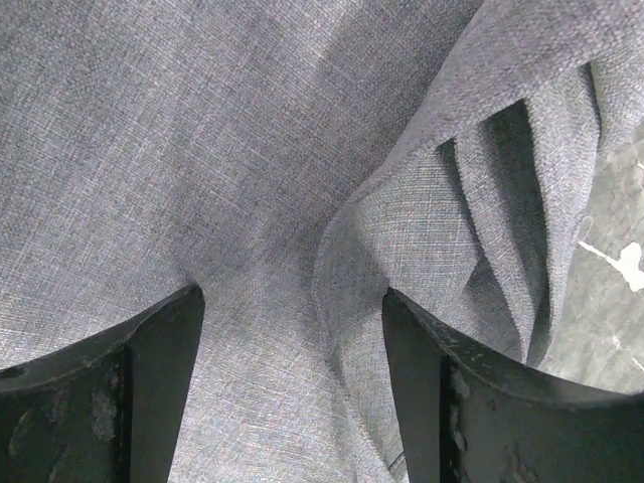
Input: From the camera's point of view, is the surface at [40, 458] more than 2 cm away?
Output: yes
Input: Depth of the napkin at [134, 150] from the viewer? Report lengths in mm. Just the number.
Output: 122
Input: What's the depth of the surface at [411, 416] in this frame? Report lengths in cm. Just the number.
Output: 10.7
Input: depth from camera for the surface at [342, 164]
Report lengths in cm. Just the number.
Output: 13.8
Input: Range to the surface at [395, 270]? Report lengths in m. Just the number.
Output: 0.156
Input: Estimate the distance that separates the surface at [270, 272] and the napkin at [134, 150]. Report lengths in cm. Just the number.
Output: 6.0
